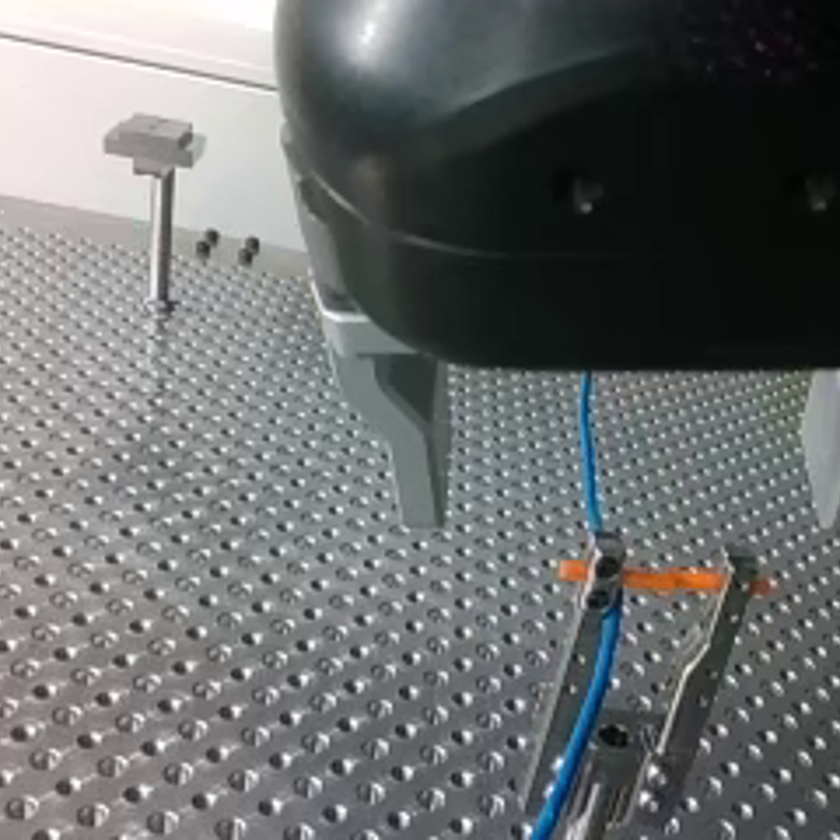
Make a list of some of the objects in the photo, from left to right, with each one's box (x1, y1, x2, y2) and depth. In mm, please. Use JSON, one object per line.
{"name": "metal clamp fixture", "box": [105, 116, 206, 315], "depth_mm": 594}
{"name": "metal post", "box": [147, 168, 175, 312], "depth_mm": 622}
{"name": "metal clamp fixture", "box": [522, 536, 763, 840], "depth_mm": 212}

